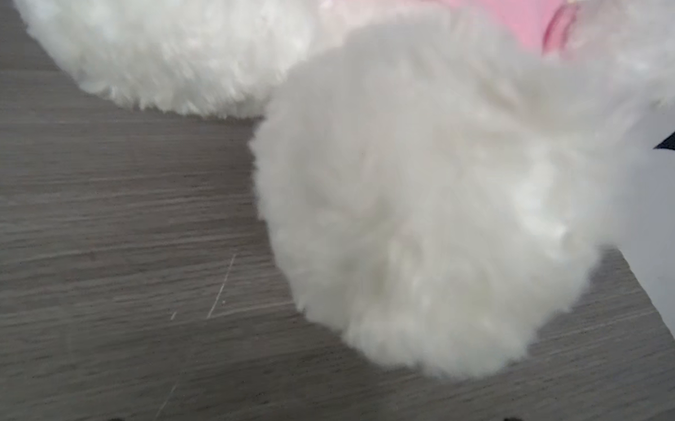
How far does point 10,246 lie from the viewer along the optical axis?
0.14 meters

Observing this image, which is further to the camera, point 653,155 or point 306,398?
point 653,155

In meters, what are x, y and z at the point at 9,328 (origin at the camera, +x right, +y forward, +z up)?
(-0.110, 0.124, -0.037)

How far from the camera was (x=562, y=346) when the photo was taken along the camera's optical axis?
0.18 m

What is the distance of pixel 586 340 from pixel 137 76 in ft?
0.72

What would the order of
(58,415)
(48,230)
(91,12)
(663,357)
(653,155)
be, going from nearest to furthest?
(91,12) → (58,415) → (48,230) → (663,357) → (653,155)

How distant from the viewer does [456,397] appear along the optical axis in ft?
0.50

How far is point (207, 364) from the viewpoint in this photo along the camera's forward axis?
13.5 cm

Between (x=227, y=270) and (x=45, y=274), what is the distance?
6.4 centimetres

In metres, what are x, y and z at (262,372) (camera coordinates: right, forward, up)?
(-0.028, 0.139, -0.056)

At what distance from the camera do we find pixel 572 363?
0.18 metres

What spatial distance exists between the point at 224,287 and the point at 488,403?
0.12m

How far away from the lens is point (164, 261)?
0.489ft

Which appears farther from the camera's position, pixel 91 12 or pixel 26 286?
pixel 26 286

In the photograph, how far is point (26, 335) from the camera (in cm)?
12.4

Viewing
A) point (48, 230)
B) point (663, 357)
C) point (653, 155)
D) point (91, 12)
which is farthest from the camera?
point (653, 155)

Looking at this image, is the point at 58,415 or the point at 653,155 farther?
the point at 653,155

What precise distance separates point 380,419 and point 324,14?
13.6 cm

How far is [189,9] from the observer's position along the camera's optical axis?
10.5 cm

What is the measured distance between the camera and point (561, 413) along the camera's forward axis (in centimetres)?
16.4

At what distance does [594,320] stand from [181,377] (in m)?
0.20

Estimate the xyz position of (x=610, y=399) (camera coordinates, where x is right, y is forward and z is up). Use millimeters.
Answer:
(126, 175, -82)
